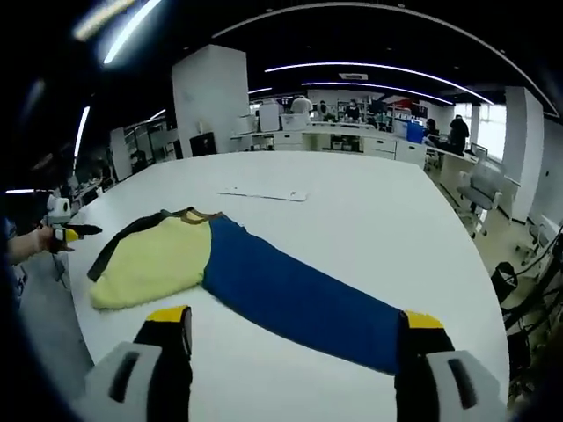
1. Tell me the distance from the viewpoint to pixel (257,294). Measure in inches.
9.4 in
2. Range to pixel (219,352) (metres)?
0.167 m
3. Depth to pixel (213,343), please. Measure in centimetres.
17.7 cm
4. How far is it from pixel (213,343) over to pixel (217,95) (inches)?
122.5 in
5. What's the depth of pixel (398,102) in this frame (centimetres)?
448.1 cm
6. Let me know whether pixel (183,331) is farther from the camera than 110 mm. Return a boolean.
false
